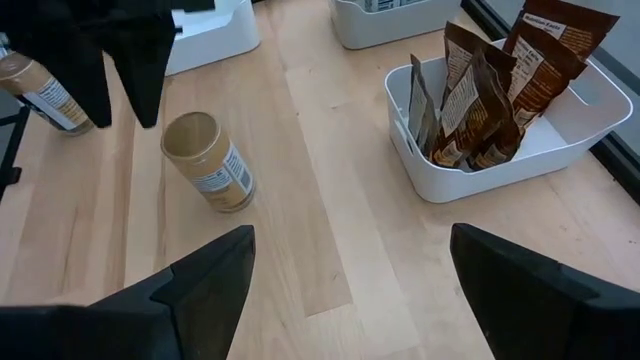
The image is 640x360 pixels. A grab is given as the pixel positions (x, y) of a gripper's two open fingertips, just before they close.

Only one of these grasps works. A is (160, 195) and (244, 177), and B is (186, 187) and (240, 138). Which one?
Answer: B

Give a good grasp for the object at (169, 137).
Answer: [[169, 176], [237, 131]]

